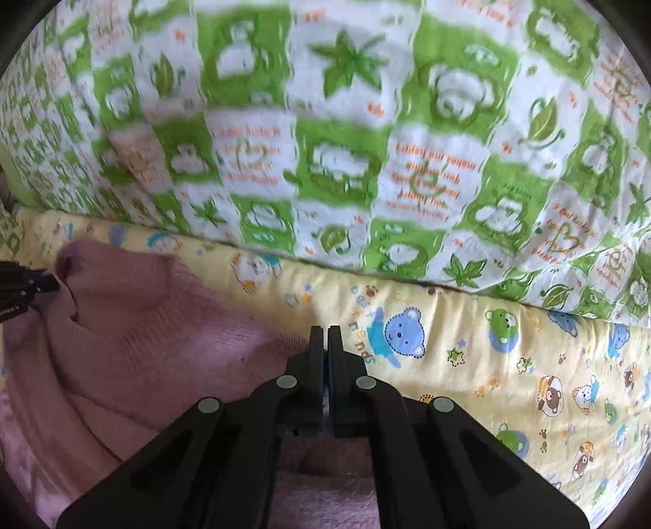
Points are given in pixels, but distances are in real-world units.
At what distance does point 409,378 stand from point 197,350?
115 millimetres

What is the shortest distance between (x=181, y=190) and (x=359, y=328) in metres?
0.13

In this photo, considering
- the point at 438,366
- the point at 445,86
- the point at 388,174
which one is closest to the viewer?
the point at 445,86

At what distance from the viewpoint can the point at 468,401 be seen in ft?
0.36

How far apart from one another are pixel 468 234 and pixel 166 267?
0.18 metres

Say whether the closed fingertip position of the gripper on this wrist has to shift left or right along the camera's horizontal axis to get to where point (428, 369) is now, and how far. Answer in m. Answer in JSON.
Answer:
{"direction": "right", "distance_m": 0.057}

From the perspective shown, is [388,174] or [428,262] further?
[428,262]

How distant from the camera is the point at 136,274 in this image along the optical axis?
13.7cm

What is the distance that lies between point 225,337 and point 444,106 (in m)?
0.14

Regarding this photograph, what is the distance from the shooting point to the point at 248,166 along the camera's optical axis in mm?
107

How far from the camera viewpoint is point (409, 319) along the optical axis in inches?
5.14

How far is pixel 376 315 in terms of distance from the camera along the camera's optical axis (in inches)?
5.26

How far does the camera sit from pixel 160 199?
0.14 m

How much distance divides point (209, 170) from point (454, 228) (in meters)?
0.13

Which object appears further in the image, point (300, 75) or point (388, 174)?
point (388, 174)

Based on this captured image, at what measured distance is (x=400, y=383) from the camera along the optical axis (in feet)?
0.40

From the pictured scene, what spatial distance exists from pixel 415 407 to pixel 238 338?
9.1 cm

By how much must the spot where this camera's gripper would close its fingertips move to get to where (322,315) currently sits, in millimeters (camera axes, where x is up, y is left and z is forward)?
(11, 1, 7)

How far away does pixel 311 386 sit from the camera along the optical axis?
0.08 m

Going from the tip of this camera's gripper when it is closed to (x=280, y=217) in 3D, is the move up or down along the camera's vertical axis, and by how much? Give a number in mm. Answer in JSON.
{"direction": "up", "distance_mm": 65}

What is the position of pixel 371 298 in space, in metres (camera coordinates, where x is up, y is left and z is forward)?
(-0.016, -0.027, 0.137)

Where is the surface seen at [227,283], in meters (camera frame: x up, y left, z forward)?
(-0.009, 0.058, 0.145)

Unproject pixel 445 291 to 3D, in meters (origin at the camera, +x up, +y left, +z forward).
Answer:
(-0.013, -0.072, 0.134)

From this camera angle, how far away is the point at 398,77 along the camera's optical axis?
0.06 metres

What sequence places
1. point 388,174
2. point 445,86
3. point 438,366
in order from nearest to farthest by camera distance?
point 445,86
point 388,174
point 438,366

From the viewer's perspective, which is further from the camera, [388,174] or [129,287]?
[129,287]

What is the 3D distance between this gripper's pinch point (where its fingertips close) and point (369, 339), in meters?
0.02
